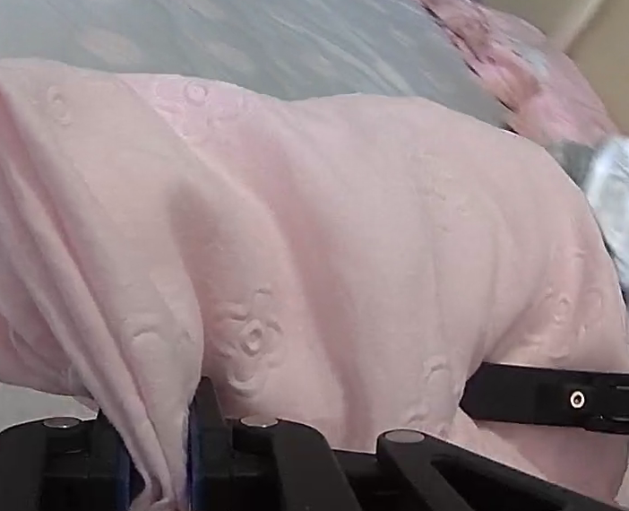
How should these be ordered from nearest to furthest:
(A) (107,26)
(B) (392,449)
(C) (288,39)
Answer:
(B) (392,449) → (A) (107,26) → (C) (288,39)

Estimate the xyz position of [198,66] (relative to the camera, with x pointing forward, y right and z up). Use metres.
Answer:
(0.738, -0.129, 0.217)

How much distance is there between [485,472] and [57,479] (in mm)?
61

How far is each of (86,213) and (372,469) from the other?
0.210 ft

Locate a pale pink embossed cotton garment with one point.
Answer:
(340, 246)

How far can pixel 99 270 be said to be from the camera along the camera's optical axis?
0.357 feet

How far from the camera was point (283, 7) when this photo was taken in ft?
3.463

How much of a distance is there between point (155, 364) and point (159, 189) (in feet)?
0.110

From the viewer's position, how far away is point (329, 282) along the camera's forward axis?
5.63 inches

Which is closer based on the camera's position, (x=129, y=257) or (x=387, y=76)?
(x=129, y=257)

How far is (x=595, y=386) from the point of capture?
0.730 feet

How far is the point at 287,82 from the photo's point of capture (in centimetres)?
83.1

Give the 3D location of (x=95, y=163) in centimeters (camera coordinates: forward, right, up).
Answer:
(11.7, -4.0, 1.7)

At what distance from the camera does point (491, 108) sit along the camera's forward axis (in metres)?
1.262

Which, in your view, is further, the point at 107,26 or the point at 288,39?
the point at 288,39

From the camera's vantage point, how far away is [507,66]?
53.64 inches

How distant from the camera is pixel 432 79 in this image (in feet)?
3.870

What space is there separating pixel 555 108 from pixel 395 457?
1330 mm
